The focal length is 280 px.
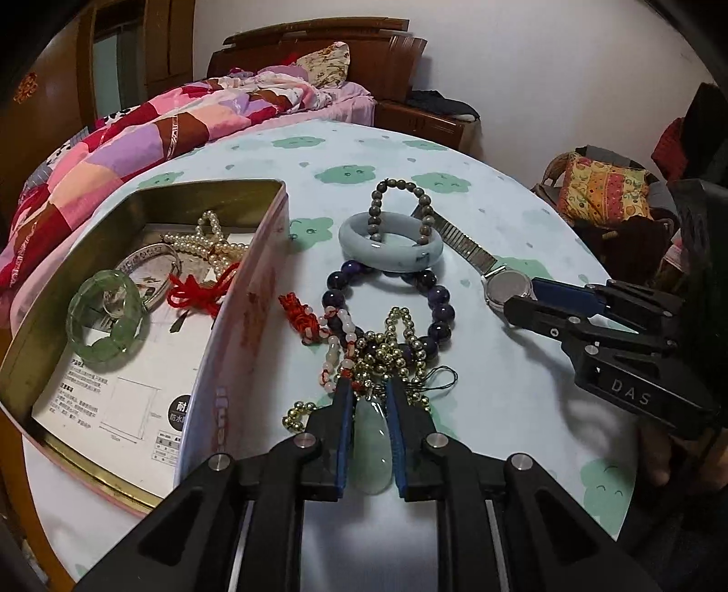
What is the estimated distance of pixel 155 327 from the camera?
13.2 centimetres

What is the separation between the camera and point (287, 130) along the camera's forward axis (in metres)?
0.343

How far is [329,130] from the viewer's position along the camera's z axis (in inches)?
13.84

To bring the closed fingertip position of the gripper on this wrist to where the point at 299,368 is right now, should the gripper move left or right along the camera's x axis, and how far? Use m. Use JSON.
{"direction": "left", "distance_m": 0.034}

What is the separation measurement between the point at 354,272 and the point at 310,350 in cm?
5.7

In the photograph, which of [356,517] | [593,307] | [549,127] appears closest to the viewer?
[356,517]

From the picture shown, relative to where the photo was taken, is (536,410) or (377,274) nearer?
(536,410)

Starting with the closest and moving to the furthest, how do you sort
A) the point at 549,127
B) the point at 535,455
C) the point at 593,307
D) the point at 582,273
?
the point at 535,455 < the point at 593,307 < the point at 582,273 < the point at 549,127

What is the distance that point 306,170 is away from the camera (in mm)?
269

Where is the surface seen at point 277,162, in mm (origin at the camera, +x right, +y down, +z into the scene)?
(-104, -175, 277)

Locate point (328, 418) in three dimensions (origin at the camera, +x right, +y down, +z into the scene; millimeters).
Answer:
(-13, 36, 92)

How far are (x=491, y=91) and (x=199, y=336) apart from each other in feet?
6.265

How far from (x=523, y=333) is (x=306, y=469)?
6.09 inches

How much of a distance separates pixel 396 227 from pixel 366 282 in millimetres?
58

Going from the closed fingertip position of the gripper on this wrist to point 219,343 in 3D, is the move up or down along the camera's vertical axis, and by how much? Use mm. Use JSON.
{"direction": "up", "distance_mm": 24}

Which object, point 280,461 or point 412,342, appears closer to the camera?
point 280,461

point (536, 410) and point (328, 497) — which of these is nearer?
point (328, 497)

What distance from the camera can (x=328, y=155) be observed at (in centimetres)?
29.7

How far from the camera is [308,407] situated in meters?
0.122

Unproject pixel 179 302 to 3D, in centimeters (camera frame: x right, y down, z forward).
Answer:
(-11.4, -0.7, 14.2)

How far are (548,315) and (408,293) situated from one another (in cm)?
8.8

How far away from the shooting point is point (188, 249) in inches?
6.81

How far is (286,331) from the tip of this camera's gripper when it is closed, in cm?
5.3

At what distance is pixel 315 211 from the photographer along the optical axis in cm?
22.5

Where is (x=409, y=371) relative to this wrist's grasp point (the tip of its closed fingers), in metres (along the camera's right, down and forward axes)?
(0.021, -0.006, 0.007)

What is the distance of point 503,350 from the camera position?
15.5 centimetres

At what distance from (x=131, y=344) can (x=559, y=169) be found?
54.19 inches
